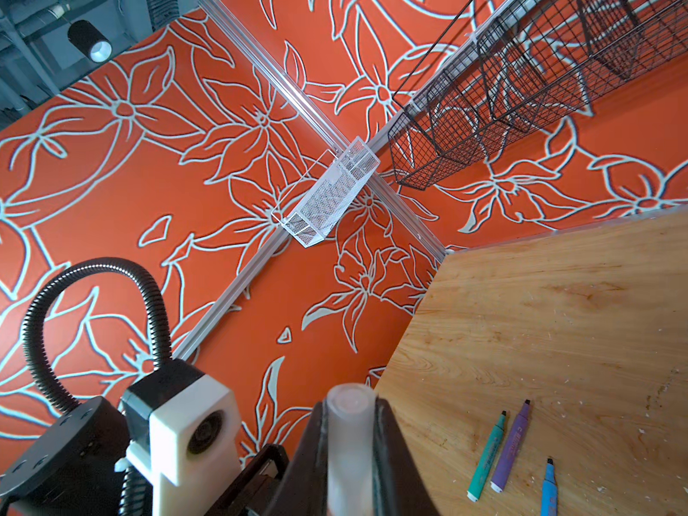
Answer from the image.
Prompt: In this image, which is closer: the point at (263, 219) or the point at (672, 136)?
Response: The point at (672, 136)

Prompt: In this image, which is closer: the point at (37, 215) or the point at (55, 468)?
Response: The point at (55, 468)

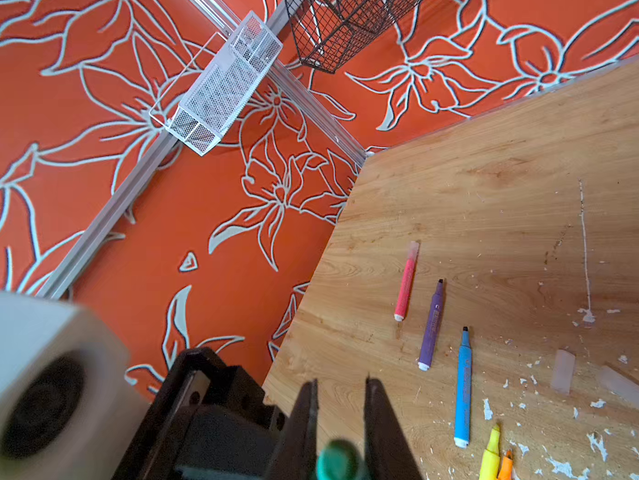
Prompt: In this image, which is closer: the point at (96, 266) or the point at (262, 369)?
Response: The point at (96, 266)

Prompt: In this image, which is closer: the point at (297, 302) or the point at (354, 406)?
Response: The point at (354, 406)

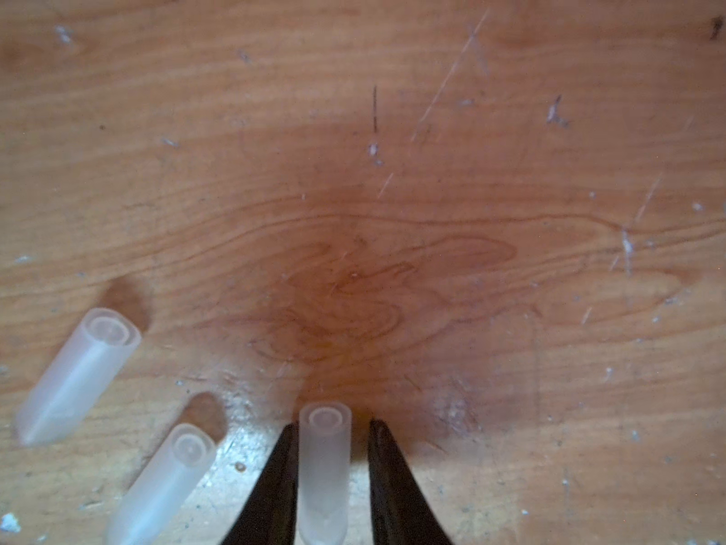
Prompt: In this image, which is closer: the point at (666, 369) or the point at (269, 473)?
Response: The point at (269, 473)

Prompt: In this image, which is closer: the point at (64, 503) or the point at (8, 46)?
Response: The point at (8, 46)

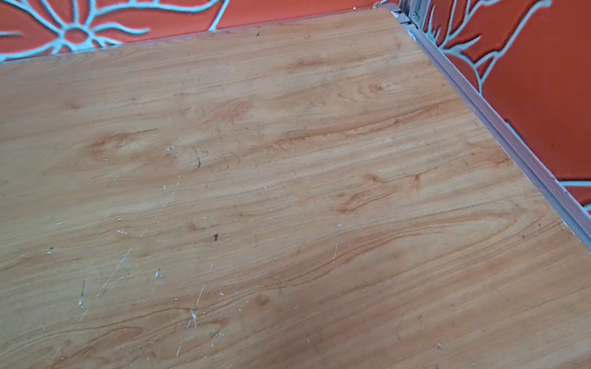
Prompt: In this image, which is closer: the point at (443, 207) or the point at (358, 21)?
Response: The point at (443, 207)

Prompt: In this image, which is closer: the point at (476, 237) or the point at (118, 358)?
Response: The point at (118, 358)

